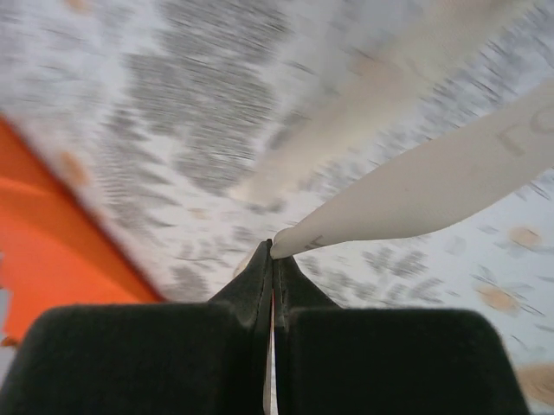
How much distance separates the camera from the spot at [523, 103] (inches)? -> 4.9
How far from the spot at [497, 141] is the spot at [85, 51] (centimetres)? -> 25.0
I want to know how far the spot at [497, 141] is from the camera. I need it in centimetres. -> 13.3
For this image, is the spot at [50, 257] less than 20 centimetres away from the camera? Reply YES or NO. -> NO
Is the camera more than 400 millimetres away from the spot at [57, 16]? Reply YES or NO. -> NO
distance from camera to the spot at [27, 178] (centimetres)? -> 33.3
